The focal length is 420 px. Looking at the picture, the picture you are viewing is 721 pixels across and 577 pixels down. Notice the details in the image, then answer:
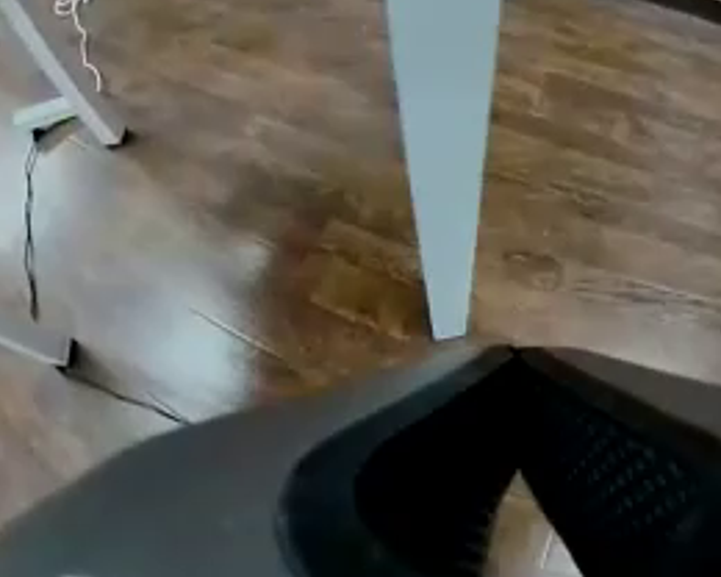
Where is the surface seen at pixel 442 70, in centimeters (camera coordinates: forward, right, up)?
(18.7, 3.6, 10.7)

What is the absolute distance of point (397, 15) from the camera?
160mm

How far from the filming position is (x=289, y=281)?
0.816 m

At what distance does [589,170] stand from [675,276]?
28.7 cm

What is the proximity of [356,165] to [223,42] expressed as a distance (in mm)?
623

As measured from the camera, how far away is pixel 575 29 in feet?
2.965

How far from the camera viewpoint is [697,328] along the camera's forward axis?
2.045ft

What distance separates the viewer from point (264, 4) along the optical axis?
44.82 inches

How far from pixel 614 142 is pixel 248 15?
1121 millimetres

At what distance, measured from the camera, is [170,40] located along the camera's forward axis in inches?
44.98

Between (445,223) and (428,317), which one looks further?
(428,317)

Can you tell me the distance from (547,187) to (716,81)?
2.176ft

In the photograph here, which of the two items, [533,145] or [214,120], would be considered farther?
[214,120]

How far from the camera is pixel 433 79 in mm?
193

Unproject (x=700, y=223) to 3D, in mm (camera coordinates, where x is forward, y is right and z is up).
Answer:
(673, 684, 91)

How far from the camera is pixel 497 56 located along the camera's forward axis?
91.2 cm

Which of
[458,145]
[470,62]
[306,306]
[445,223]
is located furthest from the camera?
[306,306]

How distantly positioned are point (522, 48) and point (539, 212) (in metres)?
0.506

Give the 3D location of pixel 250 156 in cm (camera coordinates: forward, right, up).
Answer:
(93.2, -25.2, 27.7)

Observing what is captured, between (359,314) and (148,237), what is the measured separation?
483mm

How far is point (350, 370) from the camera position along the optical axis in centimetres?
74.3

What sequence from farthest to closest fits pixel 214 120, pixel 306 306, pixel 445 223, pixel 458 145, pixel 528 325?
pixel 214 120 → pixel 306 306 → pixel 528 325 → pixel 445 223 → pixel 458 145
